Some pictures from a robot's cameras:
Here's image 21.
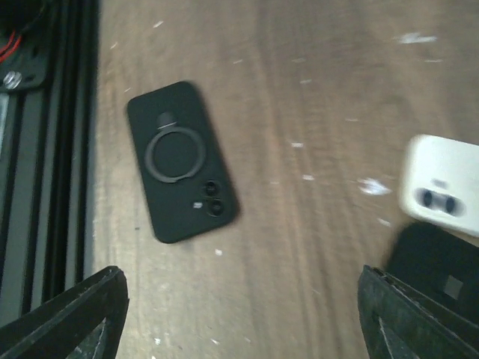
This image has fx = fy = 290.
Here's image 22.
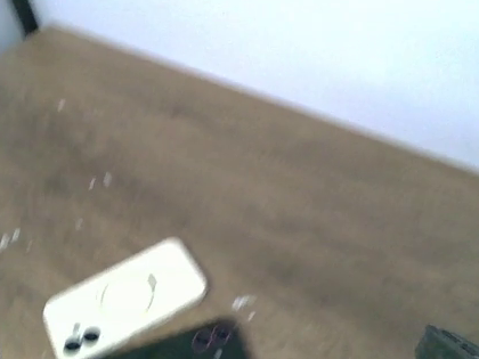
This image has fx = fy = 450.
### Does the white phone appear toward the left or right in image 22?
Left.

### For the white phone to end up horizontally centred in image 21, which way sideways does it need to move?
Left.

